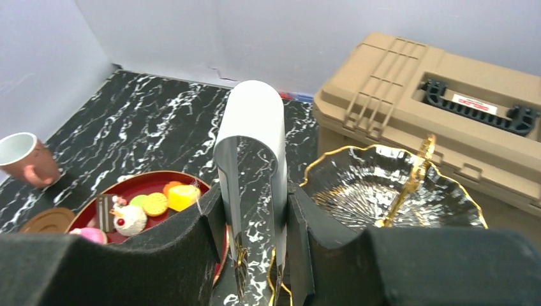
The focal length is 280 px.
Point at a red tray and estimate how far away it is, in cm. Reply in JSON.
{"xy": [147, 183], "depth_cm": 57.9}
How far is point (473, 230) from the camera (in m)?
0.034
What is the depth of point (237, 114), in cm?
10.5
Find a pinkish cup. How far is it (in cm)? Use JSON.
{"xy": [27, 162], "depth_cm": 51.7}
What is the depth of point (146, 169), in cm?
61.0
